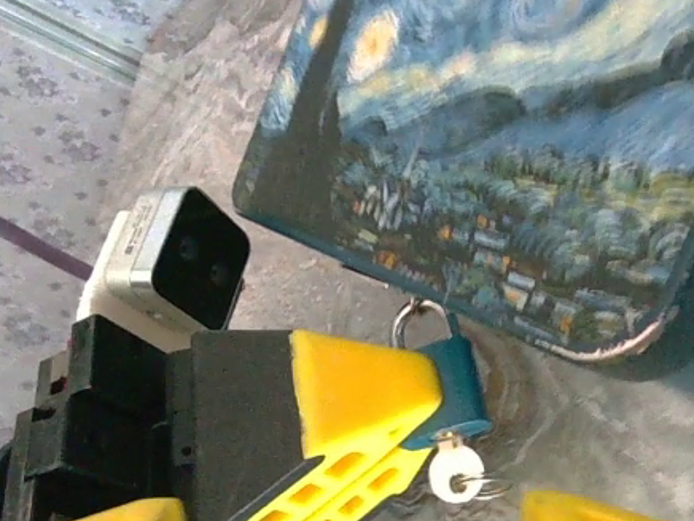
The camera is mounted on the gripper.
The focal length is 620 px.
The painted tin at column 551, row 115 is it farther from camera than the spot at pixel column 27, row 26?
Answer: nope
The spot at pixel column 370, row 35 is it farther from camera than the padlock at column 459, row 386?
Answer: yep
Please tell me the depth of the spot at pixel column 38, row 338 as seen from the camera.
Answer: 67.9 cm
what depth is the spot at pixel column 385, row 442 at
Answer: 14.9 cm
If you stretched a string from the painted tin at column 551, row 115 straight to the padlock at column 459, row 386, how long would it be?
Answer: 7.2 cm
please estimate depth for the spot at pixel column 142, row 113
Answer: 67.2 cm
